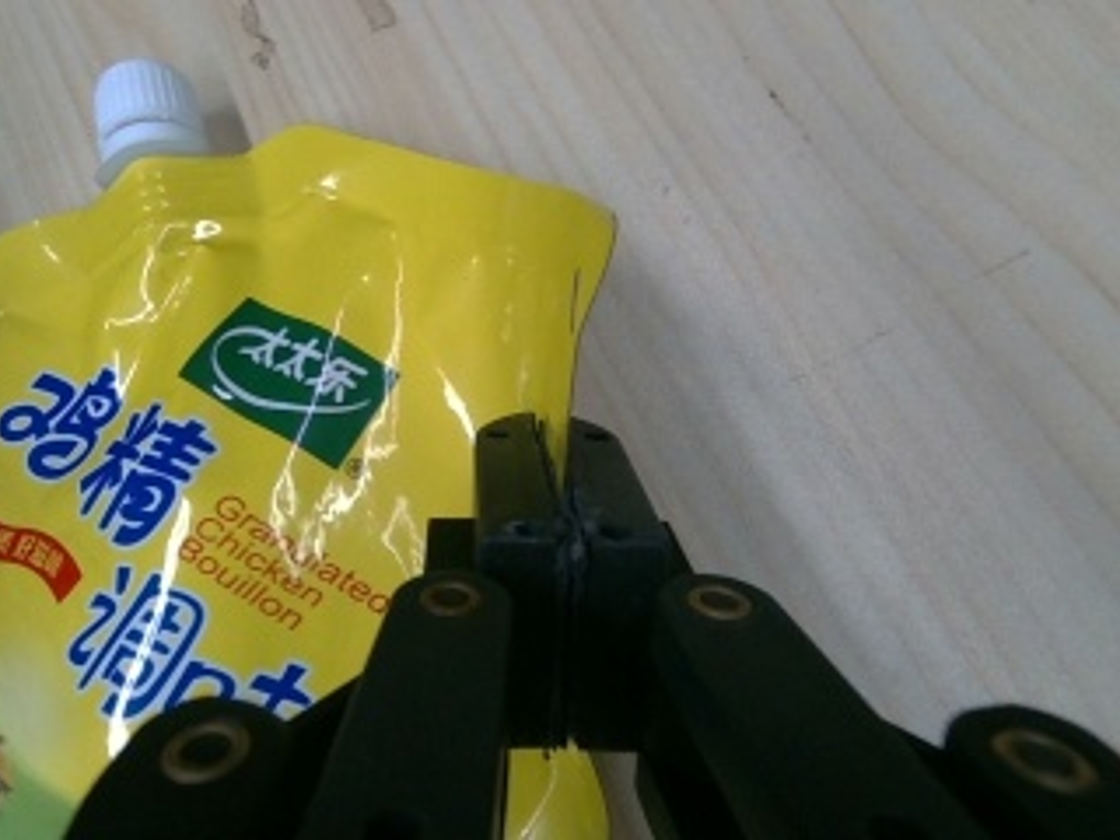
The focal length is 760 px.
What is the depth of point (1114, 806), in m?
0.05
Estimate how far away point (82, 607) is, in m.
0.12
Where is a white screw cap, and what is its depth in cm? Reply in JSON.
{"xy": [148, 106], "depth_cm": 14.0}
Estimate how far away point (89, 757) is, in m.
0.11
